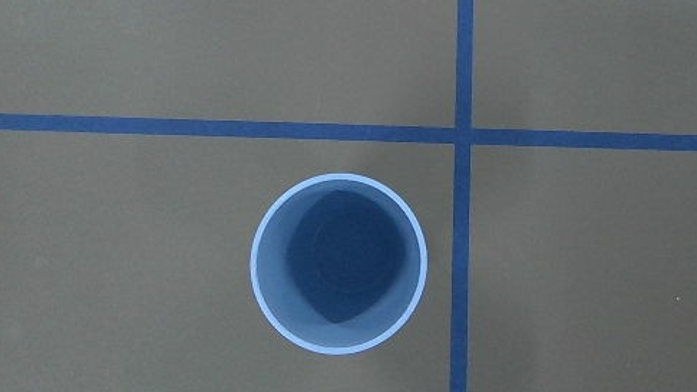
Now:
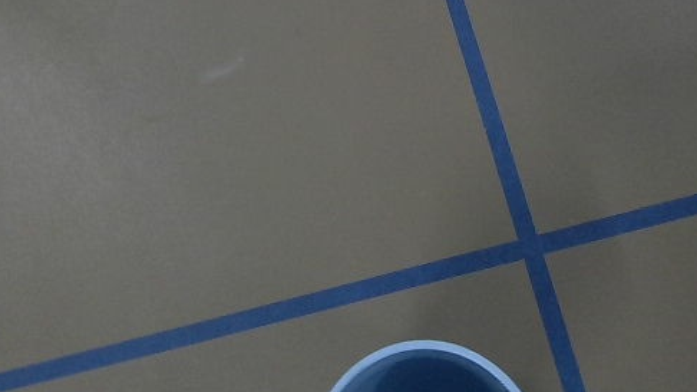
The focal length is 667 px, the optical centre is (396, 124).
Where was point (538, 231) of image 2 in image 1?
[472, 125]
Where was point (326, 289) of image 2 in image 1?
[290, 122]
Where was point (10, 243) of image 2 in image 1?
[29, 7]
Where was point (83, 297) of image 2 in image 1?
[85, 71]
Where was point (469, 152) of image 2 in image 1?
[438, 46]
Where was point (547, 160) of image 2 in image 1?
[499, 70]
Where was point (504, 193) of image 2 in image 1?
[456, 87]
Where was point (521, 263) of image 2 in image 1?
[451, 146]
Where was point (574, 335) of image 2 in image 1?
[474, 210]
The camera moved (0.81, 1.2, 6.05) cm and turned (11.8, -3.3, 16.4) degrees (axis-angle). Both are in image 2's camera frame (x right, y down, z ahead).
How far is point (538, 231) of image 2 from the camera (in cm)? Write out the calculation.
In image 1: (472, 125)
Lens distortion: small
With the camera's turn undone = (472, 125) rotated by (-11.8, 3.3, -16.4) degrees = (530, 235)
Disparity in x = 530 − 538 = -8 px, too small to triangulate
Depth ≈ 33.7 cm
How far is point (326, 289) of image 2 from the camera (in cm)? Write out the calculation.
In image 1: (290, 122)
Lens distortion: small
With the camera's turn undone = (290, 122) rotated by (-11.8, 3.3, -16.4) degrees = (350, 284)
Disparity in x = 350 − 326 = 24 px
Pixels from centre = 350 − 396 = -46 px
Depth = (focal length × move right − pixels from centre × move ahead) ÷ disparity = (667 × 0.81 − (-46) × 6.05) ÷ 24 = (540.27 − (-278.3)) ÷ 24 = 818.57 ÷ 24 = 34.1 cm
